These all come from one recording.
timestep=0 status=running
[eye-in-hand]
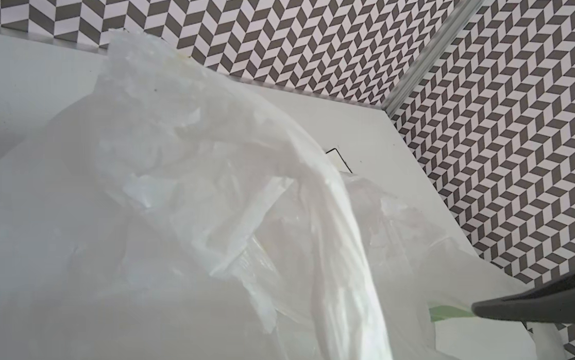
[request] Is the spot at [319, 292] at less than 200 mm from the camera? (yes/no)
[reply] yes
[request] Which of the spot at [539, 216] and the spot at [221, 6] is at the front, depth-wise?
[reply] the spot at [221, 6]
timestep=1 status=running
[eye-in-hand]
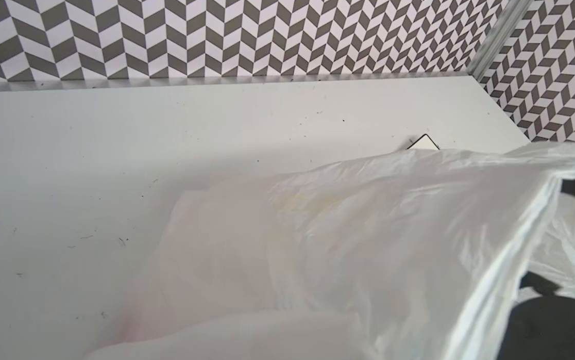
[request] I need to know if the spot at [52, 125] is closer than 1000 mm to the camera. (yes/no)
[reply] yes
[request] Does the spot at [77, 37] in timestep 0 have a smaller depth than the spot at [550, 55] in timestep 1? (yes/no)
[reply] yes
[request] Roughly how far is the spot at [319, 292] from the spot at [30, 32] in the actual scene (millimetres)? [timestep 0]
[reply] 567 mm
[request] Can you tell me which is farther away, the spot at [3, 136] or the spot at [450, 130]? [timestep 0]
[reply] the spot at [450, 130]
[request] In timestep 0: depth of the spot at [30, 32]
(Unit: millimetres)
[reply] 501 mm
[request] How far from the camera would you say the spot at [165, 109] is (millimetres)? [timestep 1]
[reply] 478 mm
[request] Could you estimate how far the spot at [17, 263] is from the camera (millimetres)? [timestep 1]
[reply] 339 mm
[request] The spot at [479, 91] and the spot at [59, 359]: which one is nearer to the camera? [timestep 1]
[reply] the spot at [59, 359]
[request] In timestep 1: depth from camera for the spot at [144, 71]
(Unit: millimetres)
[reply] 513 mm
